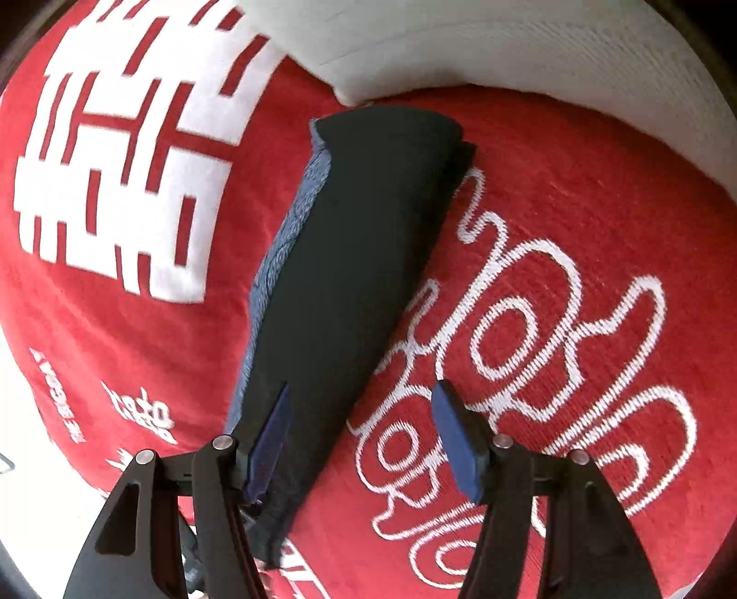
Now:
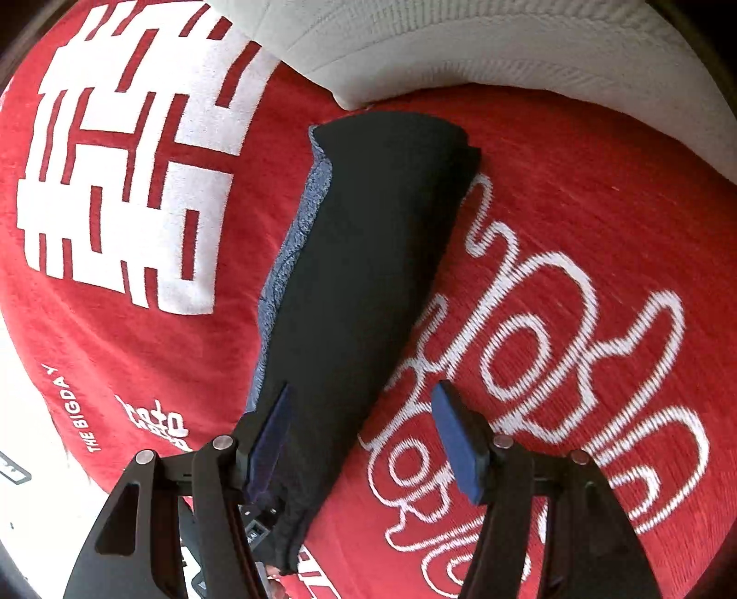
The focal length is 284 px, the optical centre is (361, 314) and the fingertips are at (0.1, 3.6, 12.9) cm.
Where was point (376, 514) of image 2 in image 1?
[364, 501]
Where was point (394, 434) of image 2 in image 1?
[384, 418]
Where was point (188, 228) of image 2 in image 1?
[184, 214]
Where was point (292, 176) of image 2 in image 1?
[290, 168]
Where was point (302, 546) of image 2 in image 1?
[286, 540]
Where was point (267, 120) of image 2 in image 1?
[269, 111]
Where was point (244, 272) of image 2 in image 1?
[237, 260]
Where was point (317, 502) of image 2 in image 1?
[303, 492]
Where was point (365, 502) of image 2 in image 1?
[353, 488]
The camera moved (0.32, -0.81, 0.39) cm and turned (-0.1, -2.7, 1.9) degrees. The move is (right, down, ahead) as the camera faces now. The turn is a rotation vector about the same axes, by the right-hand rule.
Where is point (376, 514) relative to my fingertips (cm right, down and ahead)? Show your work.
Same point in image 1: (364, 501)
Lens distortion: too large to triangulate
Depth ≈ 13.9 cm
Right of the camera ≈ 0.9 cm
Down from the camera ≈ 12.0 cm
From the fingertips = (right, down, depth) − fingertips = (0.9, 12.0, 13.9) − (0.1, 3.6, 12.9) = (0.8, 8.4, 1.0) cm
Is that point where the fingertips would close? no
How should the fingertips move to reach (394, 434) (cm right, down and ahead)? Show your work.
Same point in image 1: (384, 418)
Lens distortion: too large to triangulate
Depth ≈ 13.1 cm
Right of the camera ≈ 1.6 cm
Down from the camera ≈ 5.9 cm
From the fingertips = (right, down, depth) − fingertips = (1.6, 5.9, 13.1) − (0.1, 3.6, 12.9) = (1.5, 2.3, 0.2) cm
Is that point where the fingertips would close? no
